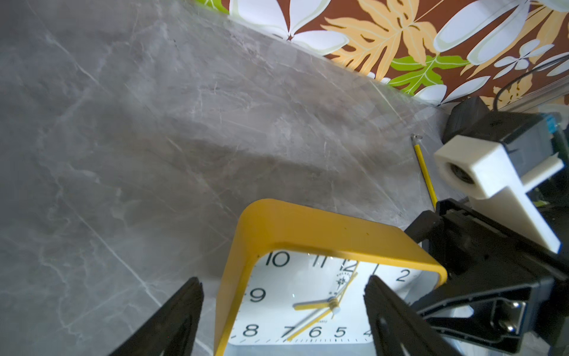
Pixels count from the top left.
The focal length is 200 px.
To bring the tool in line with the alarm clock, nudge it right.
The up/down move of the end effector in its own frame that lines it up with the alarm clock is 3 mm up.
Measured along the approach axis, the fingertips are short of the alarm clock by 15 mm.
